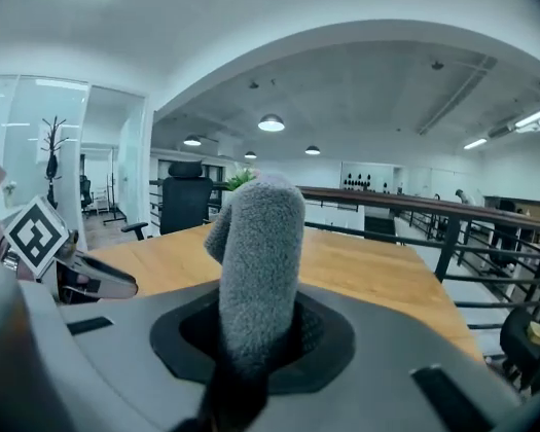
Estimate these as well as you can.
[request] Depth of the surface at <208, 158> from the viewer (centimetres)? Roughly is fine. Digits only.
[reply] 481
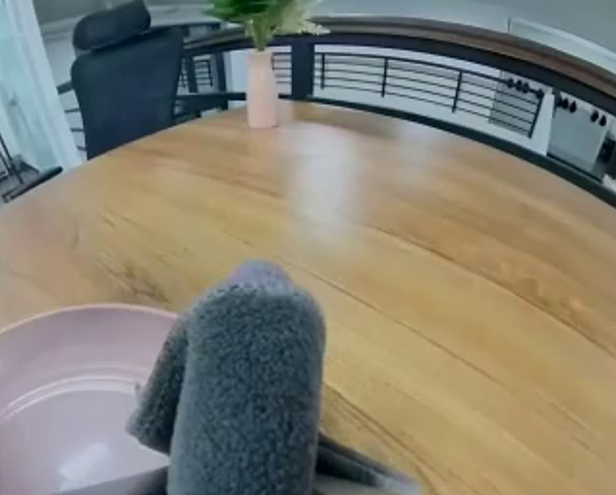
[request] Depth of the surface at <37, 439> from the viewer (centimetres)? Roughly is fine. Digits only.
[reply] 9
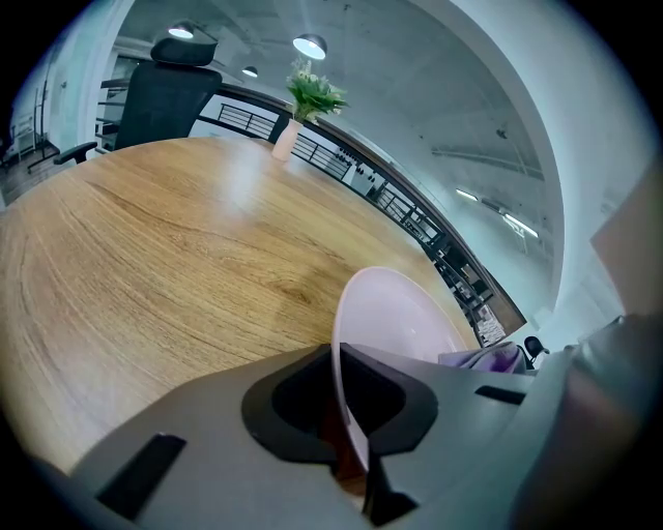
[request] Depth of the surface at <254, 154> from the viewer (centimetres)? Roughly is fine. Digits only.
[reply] 35
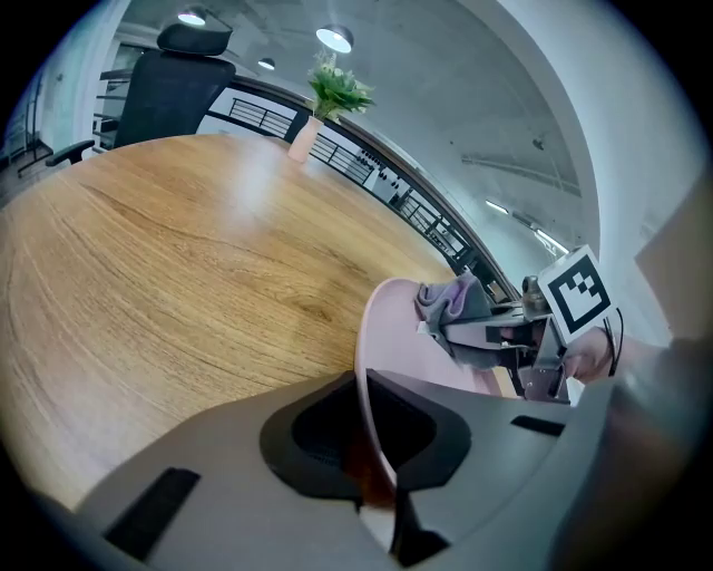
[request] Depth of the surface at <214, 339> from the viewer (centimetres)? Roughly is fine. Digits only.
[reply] 8
